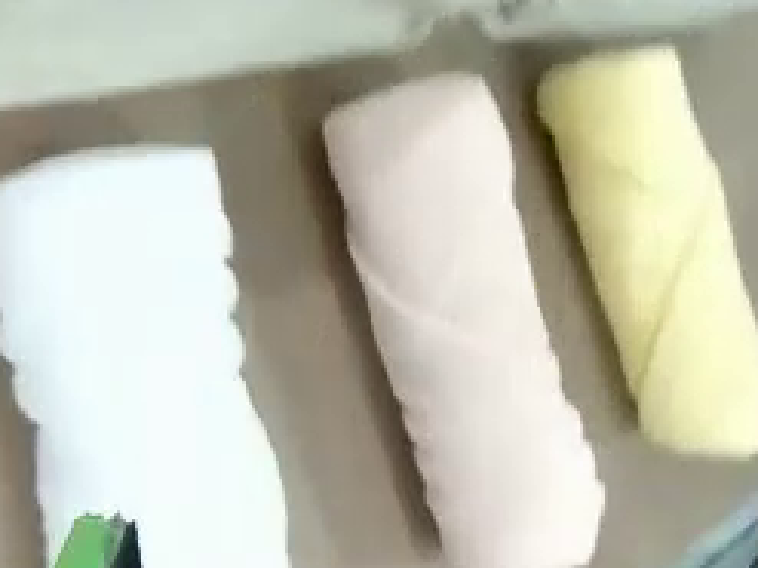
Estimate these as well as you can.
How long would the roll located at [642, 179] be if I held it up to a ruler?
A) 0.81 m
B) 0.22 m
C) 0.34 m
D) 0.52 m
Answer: B)
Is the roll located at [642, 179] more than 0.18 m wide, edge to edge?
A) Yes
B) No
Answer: B)
